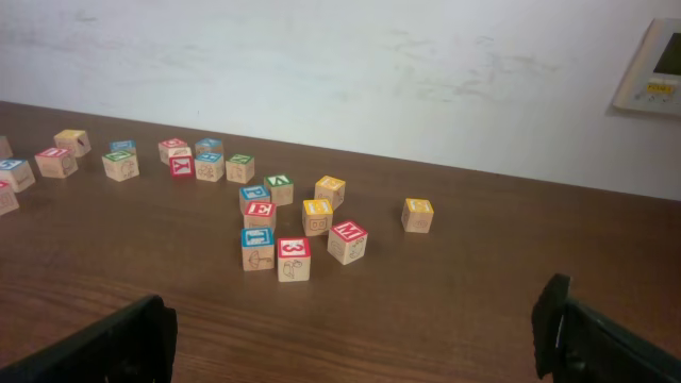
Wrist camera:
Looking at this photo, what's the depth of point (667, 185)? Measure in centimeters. It's 57.8 centimeters away.
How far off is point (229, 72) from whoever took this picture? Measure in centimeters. About 59.5 centimeters from the camera.
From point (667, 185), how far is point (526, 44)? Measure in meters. My estimate is 0.353 meters.
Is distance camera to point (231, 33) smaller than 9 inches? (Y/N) N
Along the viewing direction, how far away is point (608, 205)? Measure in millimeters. Maybe 545 millimeters.
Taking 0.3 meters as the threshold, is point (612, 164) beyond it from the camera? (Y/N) Y
